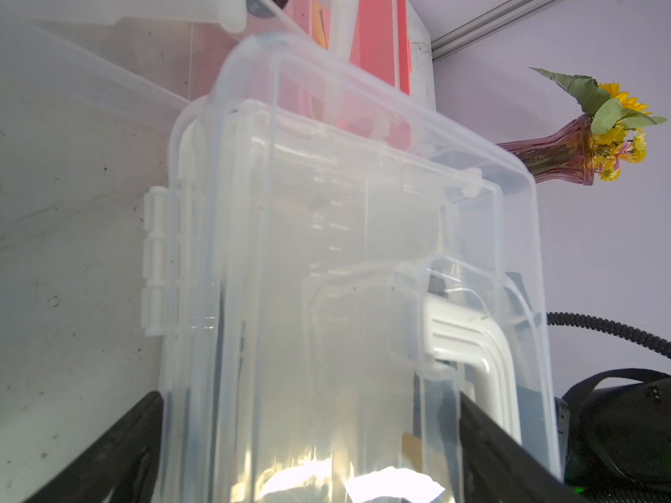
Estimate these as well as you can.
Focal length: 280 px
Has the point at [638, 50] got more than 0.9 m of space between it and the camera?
no
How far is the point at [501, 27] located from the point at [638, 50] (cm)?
roughly 22.5 cm
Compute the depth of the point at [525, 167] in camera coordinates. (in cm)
roughly 48.1 cm
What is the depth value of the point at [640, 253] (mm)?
roughly 533 mm
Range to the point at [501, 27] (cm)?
roughly 61.9 cm
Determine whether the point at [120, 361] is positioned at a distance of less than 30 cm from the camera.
yes
